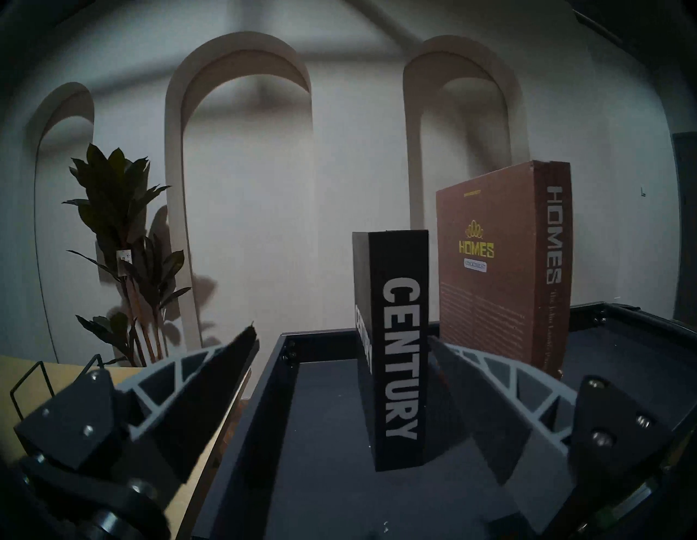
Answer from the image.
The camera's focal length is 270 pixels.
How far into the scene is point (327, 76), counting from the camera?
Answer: about 1.30m
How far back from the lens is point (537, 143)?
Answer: about 1.45m
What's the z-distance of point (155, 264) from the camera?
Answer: about 1.28m
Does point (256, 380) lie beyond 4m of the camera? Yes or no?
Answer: no
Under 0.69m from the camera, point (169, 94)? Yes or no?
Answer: no
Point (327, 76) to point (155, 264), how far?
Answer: about 1.34m
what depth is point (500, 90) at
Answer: about 1.57m
